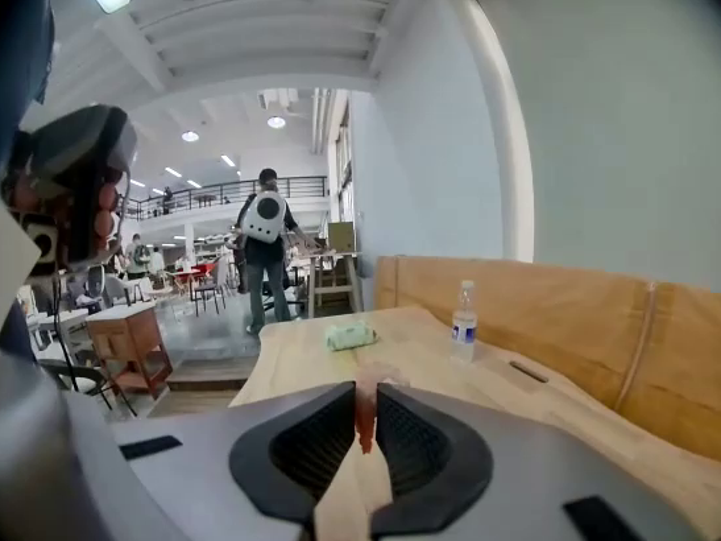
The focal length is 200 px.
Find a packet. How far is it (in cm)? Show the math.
Pixel: (349, 337)
Endpoints: (326, 341), (375, 331)
Size in pixels = sqrt((375 - 326)**2 + (341 - 331)**2) = 50 px
Real size ~ 16.8 cm
Distance = focal length * real size / size in pixels = 200 * 16.8 / 50 = 67.2 cm
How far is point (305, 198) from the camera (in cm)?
604.5
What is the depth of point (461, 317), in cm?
49.9
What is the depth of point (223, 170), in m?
5.340
